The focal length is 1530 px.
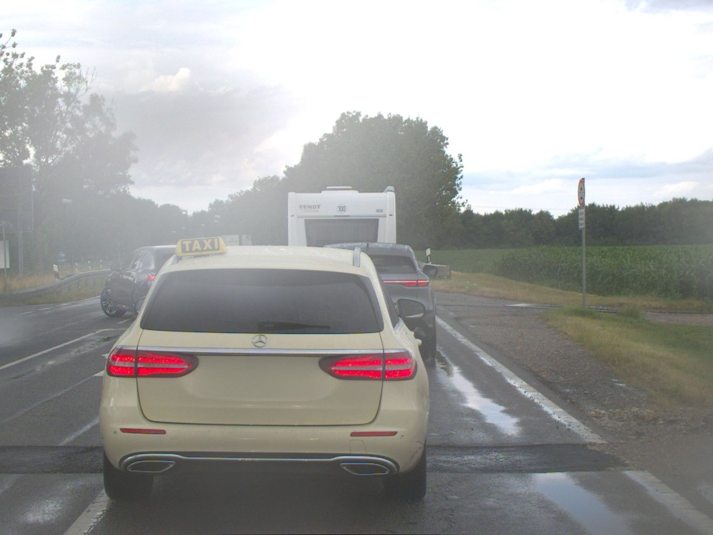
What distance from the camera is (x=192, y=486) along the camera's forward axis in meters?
7.63

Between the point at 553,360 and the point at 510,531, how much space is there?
12.6 m

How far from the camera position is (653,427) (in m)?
12.8

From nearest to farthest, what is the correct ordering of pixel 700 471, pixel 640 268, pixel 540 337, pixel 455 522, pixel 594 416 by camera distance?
pixel 455 522
pixel 700 471
pixel 594 416
pixel 540 337
pixel 640 268

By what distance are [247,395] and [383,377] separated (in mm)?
700

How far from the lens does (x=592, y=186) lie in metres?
32.5

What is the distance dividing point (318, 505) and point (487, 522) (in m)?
0.96

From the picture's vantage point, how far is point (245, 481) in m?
7.65

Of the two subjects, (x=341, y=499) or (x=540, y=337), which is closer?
(x=341, y=499)

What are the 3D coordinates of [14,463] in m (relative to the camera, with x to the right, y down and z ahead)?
(-2.32, 1.32, 10.33)

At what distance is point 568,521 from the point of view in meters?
8.27

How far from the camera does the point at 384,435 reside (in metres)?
7.72

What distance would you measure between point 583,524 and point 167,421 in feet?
7.75

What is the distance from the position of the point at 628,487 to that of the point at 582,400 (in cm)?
604

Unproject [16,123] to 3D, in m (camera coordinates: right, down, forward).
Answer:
(-14.30, -6.02, 64.03)

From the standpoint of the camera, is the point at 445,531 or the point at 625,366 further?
the point at 625,366

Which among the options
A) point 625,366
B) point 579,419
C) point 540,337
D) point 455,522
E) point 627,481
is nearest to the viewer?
point 455,522

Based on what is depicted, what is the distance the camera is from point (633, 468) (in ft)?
33.8

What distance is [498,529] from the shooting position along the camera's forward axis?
26.2 feet

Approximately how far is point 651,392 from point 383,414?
9.04m

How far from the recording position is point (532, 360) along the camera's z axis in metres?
20.4

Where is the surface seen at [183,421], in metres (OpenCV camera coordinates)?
(-0.88, 0.77, 7.71)

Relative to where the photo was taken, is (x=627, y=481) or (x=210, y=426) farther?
(x=627, y=481)
